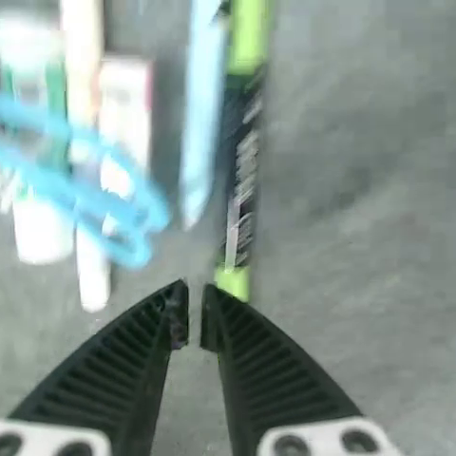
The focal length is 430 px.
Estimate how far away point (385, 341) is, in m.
0.19
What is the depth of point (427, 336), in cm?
18.6
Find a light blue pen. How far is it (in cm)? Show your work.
Location: (208, 30)
Opposite edges: (186, 113), (220, 115)
Size in pixels = √((220 − 186)² + (115 − 113)²) = 34 px
True size ≈ 1.2 cm
Distance from the camera = focal length × true size ÷ size in pixels = 430 × 1.2 ÷ 34 = 15.2 cm
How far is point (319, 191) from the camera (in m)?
0.17
